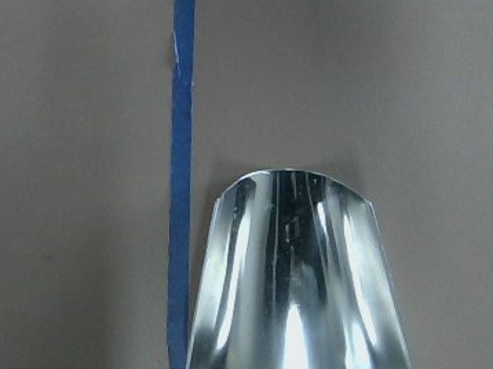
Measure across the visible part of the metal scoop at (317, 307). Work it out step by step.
Actual size ≈ 9.2 cm
Edge pixels: (194, 307), (395, 307)
Apparent size = 395 - 194 = 201 px
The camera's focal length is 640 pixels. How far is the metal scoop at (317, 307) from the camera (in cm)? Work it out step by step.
Distance = focal length · actual size / apparent size = 640 · 9.2 / 201 = 29.3 cm
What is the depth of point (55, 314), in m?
0.307
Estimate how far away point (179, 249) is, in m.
0.307
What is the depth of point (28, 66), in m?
0.309
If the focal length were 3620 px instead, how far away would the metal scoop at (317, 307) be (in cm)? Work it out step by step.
Distance = focal length · actual size / apparent size = 3620 · 9.2 / 201 = 165.7 cm
